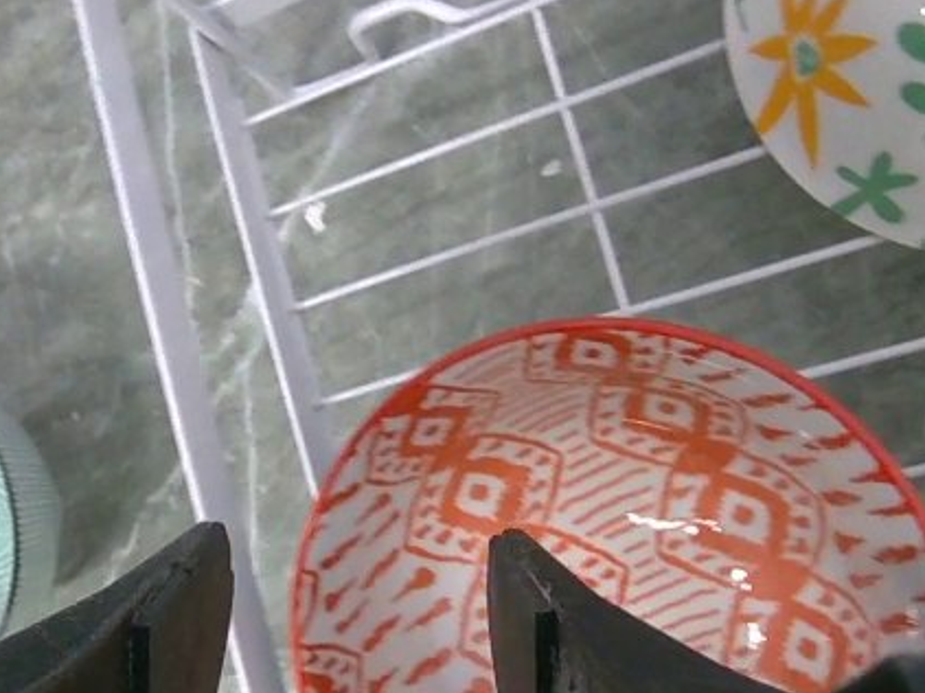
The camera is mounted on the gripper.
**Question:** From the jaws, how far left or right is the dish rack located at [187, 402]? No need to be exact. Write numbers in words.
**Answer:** Left four centimetres

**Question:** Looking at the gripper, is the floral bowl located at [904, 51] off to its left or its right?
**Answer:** Right

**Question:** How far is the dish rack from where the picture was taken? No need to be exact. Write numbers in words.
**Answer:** Eighteen centimetres

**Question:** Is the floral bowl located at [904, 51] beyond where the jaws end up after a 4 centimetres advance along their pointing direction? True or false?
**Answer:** True

